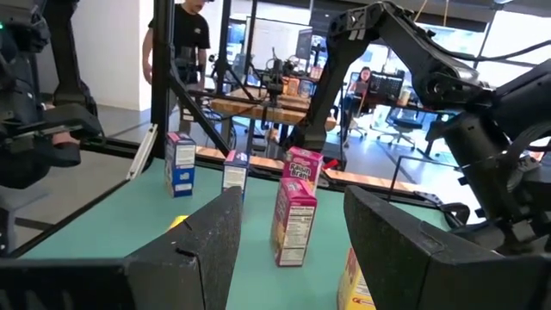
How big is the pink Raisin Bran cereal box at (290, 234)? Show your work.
Actual span ≈ 13.7 cm
Endpoints: (284, 266), (301, 179)
Span in the image = √((301 − 284)² + (266 − 179)²) = 89 px
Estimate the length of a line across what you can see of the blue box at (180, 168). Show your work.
Actual span ≈ 13.3 cm
Endpoints: (180, 133), (180, 195)
Span in the image = 195 − 133 = 62 px
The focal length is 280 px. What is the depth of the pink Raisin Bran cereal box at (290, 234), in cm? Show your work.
Distance = focal length × actual span ÷ span in the image = 280 × 13.7 ÷ 89 = 43.1 cm
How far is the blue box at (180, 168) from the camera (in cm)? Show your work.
Distance = focal length × actual span ÷ span in the image = 280 × 13.3 ÷ 62 = 60.1 cm
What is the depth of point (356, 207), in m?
0.093
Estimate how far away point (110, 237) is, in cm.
44.2
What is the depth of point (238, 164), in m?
0.494
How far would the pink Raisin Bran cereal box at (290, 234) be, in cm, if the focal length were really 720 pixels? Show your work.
Distance = focal length × actual span ÷ span in the image = 720 × 13.7 ÷ 89 = 110.8 cm
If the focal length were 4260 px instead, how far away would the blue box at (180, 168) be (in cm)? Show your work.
Distance = focal length × actual span ÷ span in the image = 4260 × 13.3 ÷ 62 = 913.8 cm
